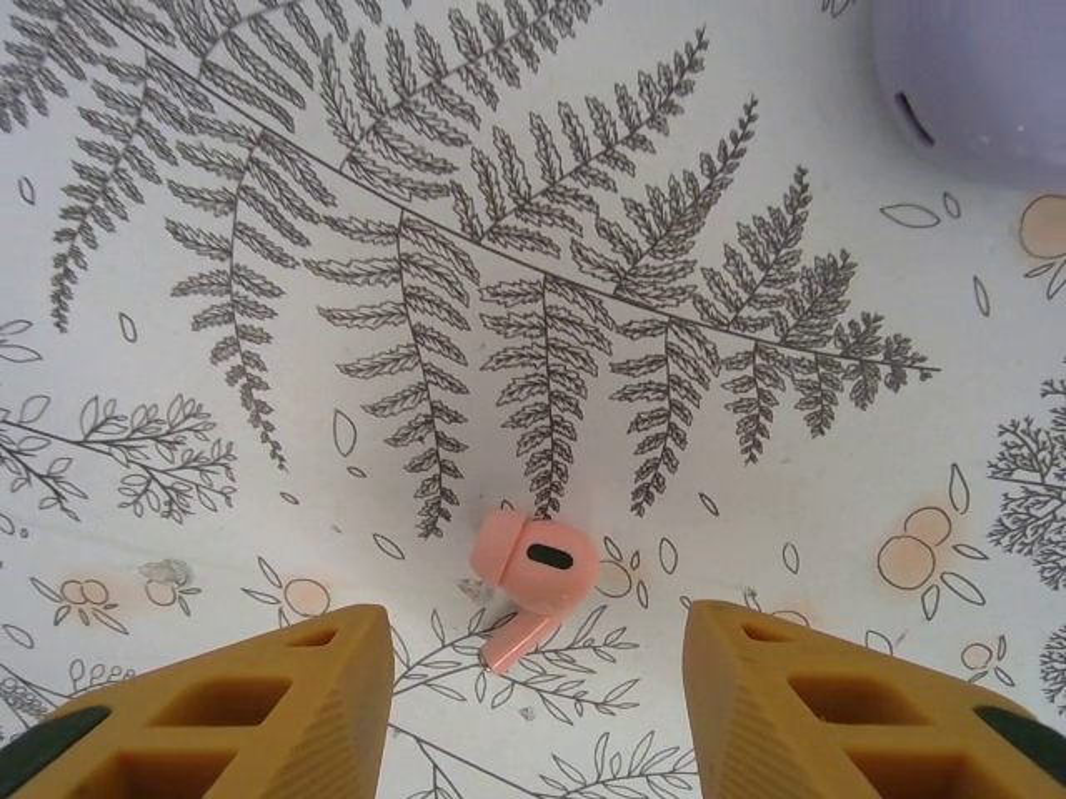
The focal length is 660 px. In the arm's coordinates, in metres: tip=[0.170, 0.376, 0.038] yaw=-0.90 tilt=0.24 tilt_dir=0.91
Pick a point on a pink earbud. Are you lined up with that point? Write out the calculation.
Pink earbud: pixel (542, 561)
Where the gripper would land: (544, 569)
Error right in the picture ~ 0.000 m
Error up in the picture ~ 0.001 m
Picture right, in the arm's axes = (cos(yaw), sin(yaw)) = (cos(-0.90), sin(-0.90)) = (0.622, -0.783)
Picture up, in the arm's axes = (-sin(yaw), cos(yaw)) = (0.783, 0.622)
Move = error right * picture right + error up * picture up = 0.000 * (0.622, -0.783) + 0.001 * (0.783, 0.622) = (0.001, 0.001) m
Target = tip + move = (0.170, 0.376) + (0.001, 0.001) = (0.171, 0.377) m
Distance to move = sqrt(0.001**2 + 0.001**2) = 0.001 m
Lined up (within 0.02 m)? 0.001 < 0.02, so yes
